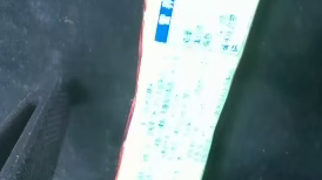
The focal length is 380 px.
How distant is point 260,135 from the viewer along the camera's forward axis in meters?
0.13

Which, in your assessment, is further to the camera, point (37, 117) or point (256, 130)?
point (256, 130)

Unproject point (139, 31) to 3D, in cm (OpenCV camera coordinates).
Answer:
(-0.6, -1.8, 11.7)

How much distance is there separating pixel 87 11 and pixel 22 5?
0.02 metres

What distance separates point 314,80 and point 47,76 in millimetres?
86

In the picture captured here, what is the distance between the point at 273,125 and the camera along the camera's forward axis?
12.8cm

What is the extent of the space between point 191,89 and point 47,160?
4.5 cm

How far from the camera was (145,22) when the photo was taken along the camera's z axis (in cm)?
9.5

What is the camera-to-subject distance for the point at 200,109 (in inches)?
4.13

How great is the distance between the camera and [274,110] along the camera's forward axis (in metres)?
0.13

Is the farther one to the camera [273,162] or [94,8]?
[273,162]

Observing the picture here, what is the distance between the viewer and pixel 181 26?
0.10 metres

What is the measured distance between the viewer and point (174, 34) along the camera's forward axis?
96mm

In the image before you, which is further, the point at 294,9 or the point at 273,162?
the point at 273,162

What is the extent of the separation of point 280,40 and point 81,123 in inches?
2.81

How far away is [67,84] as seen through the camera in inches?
4.98

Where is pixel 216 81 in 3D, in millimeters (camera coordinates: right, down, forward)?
(15, -2, 101)
